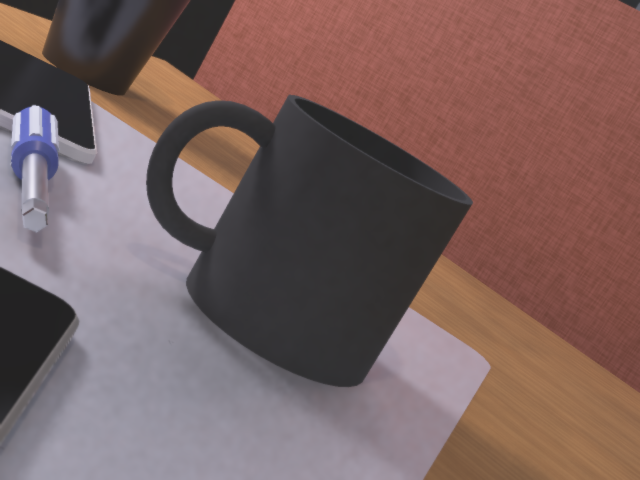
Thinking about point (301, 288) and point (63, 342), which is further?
point (301, 288)

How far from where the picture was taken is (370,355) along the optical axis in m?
0.392

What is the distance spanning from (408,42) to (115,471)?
65.8cm

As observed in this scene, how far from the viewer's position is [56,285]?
33.4 centimetres

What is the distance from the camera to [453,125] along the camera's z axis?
831 millimetres

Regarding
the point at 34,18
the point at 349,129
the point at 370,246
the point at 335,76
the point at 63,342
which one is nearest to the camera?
the point at 63,342

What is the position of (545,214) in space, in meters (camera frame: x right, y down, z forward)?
(0.177, -0.020, 0.787)

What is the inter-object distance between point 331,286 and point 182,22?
3153 millimetres

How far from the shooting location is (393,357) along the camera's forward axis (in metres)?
0.460

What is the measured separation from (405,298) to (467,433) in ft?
0.238

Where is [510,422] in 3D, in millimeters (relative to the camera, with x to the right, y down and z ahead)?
(88, 84, 465)

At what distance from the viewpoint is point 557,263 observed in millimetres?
780

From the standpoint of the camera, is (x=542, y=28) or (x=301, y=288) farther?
(x=542, y=28)

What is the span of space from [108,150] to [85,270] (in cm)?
17.6

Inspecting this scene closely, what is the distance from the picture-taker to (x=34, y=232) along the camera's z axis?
366 millimetres

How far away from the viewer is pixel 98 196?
44.5 cm

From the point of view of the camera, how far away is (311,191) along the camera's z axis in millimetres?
362
